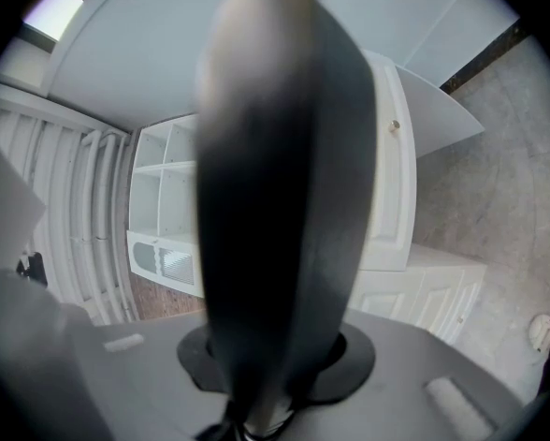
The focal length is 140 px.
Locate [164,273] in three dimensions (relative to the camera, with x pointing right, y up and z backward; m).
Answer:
(-0.650, -0.303, -0.675)

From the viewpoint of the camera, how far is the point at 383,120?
229 millimetres

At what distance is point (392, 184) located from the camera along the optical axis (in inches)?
9.14

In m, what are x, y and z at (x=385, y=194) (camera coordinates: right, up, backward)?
(0.216, 0.054, -0.234)

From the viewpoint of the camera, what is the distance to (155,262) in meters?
0.674

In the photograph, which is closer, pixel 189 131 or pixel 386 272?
pixel 386 272

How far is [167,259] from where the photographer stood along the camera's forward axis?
666 millimetres

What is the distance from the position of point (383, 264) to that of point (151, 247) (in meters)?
1.043

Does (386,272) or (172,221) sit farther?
(172,221)

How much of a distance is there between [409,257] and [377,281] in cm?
9.2

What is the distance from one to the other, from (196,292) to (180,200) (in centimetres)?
58.0

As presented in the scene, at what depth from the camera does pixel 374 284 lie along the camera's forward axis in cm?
23.9

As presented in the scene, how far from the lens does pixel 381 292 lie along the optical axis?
23.8 cm

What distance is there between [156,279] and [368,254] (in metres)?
1.051

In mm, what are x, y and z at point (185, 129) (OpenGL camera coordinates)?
(-551, 567, -719)

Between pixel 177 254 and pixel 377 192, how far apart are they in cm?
85.7

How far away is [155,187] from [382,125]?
124.1 cm

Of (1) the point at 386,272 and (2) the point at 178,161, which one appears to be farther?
(2) the point at 178,161

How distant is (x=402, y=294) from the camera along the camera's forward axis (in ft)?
0.763

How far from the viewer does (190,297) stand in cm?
101.7

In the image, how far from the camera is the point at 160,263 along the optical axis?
2.203ft
